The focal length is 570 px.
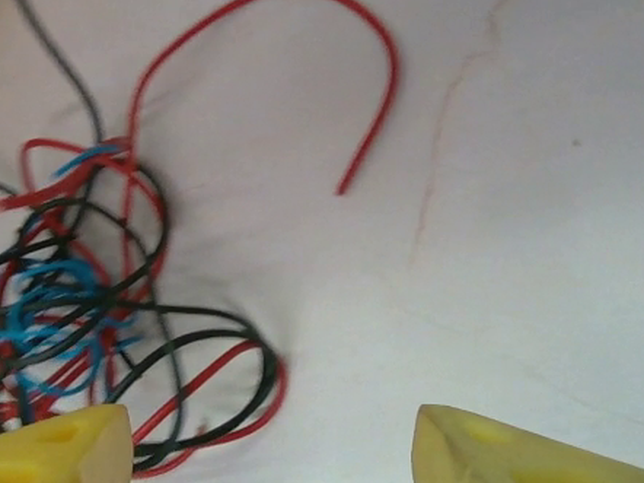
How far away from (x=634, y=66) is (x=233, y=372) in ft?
0.562

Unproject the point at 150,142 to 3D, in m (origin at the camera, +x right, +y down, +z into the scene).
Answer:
(-0.071, -0.041, 0.232)

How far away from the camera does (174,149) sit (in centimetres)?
22.9

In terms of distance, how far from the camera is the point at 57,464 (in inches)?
2.69

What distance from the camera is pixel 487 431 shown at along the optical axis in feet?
0.272

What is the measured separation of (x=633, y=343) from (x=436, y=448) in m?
0.125

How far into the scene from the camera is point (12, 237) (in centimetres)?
25.8

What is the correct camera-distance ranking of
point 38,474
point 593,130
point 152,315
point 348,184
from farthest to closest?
point 152,315
point 348,184
point 593,130
point 38,474

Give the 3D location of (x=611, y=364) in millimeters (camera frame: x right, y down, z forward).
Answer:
(88, 37, 185)

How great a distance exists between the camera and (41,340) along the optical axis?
0.218 m

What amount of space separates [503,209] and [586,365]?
0.055m

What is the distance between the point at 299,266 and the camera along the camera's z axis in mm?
214

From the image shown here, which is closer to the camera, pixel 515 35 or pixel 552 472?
pixel 552 472

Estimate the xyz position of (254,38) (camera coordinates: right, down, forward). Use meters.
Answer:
(-0.026, -0.078, 0.216)

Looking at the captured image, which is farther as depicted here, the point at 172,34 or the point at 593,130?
the point at 172,34

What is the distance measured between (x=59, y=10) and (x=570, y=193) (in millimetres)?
222

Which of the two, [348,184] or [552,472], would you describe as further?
[348,184]

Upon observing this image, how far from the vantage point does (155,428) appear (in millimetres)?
234

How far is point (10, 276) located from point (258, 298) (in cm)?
10.9

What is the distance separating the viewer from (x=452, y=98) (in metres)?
0.195

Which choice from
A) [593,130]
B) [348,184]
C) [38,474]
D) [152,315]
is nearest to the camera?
[38,474]

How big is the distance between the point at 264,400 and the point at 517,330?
0.095 meters

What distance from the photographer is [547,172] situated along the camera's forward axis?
18.8 centimetres
